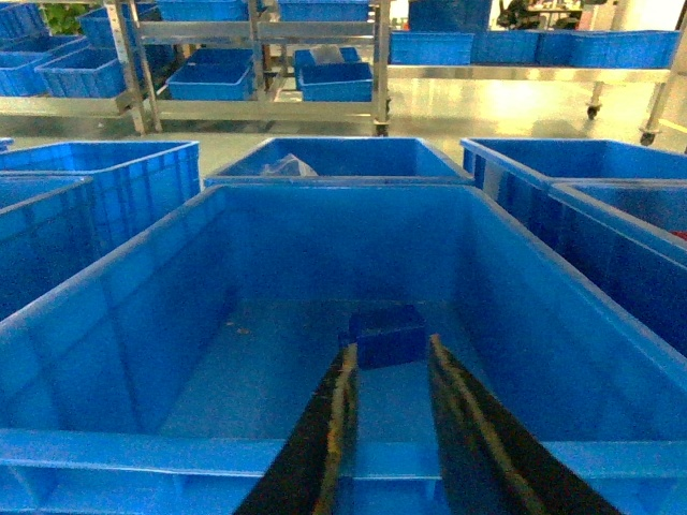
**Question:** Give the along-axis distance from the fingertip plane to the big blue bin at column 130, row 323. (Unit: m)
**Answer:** 0.168 m.

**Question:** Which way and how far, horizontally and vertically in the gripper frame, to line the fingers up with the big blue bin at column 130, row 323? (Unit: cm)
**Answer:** Left: 16.5 cm / down: 11.9 cm.

